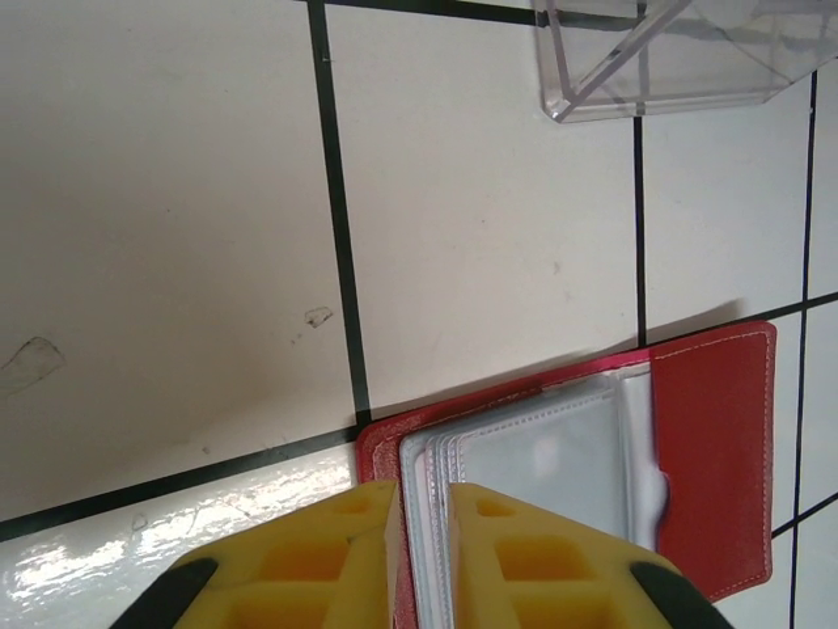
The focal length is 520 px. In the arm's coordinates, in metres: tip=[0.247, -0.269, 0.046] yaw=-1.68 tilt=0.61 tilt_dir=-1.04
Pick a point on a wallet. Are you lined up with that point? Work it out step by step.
Wallet: at (642, 444)
Going straight down, the gripper lands at: (351, 446)
Gap right in the picture ≈ 0.097 m
Gap up in the picture ≈ -0.014 m
Picture right, in the arm's axes = (cos(yaw), sin(yaw)) = (cos(-1.68), sin(-1.68)) = (-0.109, -0.994)
Picture up, in the arm's axes = (-sin(yaw), cos(yaw)) = (0.994, -0.109)
Move = gap right * picture right + gap up * picture up = 0.097 * (-0.109, -0.994) + (-0.014) * (0.994, -0.109) = (-0.024, -0.095) m
Target = tip + move = (0.247, -0.269) + (-0.024, -0.095) = (0.223, -0.364) m
Length of the move = sqrt((-0.024)^2 + (-0.095)^2) = 0.098 m
Lined up (within 0.02 m)? 0.098 >= 0.02, so no
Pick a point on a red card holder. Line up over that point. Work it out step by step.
Red card holder: at (711, 376)
Going straight down, the gripper lands at: (351, 446)
Gap right in the picture ≈ 0.128 m
Gap up in the picture ≈ 0.005 m
Picture right, in the arm's axes = (cos(yaw), sin(yaw)) = (cos(-1.68), sin(-1.68)) = (-0.109, -0.994)
Picture up, in the arm's axes = (-sin(yaw), cos(yaw)) = (0.994, -0.109)
Move = gap right * picture right + gap up * picture up = 0.128 * (-0.109, -0.994) + 0.005 * (0.994, -0.109) = (-0.009, -0.128) m
Target = tip + move = (0.247, -0.269) + (-0.009, -0.128) = (0.238, -0.397) m
Length of the move = sqrt((-0.009)^2 + (-0.128)^2) = 0.128 m
Already lined up (within 0.02 m)? 0.128 >= 0.02, so no
